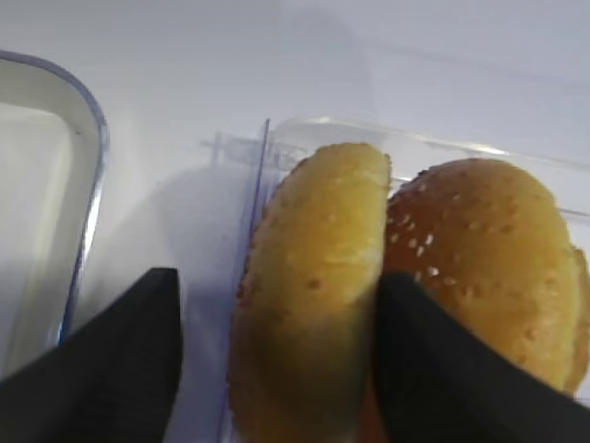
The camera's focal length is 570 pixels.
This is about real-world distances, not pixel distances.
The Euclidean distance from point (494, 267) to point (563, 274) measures 0.014 meters.
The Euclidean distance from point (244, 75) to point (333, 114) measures 0.039 meters.
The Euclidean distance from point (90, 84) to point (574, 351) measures 0.178 meters.
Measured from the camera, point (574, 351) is 0.123 meters away.
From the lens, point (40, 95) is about 0.197 meters away.
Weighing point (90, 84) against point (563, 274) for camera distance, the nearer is point (563, 274).
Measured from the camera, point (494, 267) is 0.126 meters away.
